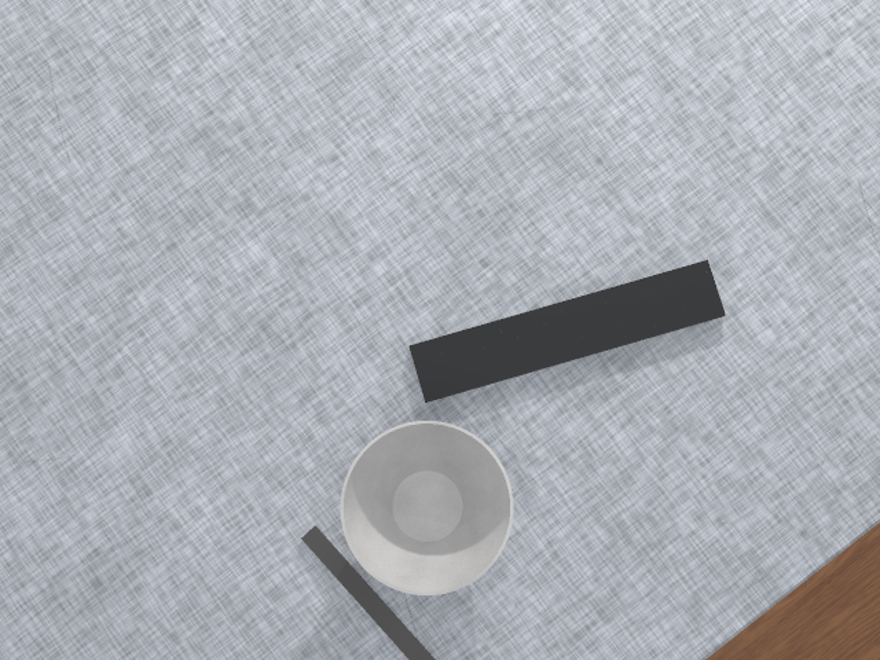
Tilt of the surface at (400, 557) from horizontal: 54 deg
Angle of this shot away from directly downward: 7 deg
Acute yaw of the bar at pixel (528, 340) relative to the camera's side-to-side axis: 16 deg
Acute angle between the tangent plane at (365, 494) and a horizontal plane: 55 deg
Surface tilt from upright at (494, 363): 90 deg
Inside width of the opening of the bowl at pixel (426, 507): 8 cm
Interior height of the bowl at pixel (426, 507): 3 cm
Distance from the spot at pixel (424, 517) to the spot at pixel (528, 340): 11 cm
